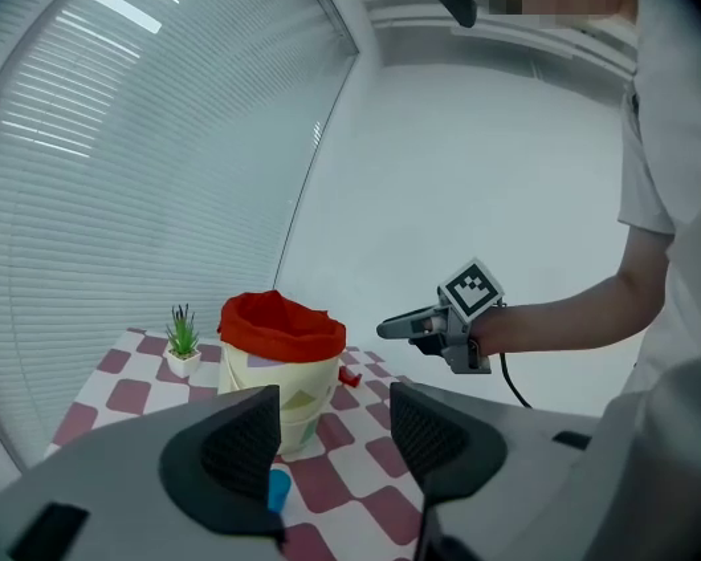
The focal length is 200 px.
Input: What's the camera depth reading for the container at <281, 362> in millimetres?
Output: 207 mm from the camera.
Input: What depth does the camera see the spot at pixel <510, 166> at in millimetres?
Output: Its depth is about 622 mm.
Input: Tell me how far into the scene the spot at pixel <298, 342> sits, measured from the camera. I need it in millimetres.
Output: Around 211 mm.
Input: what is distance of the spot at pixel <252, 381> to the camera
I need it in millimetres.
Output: Close to 205 mm.
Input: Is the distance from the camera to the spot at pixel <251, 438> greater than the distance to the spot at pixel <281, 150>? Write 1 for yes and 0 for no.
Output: 0
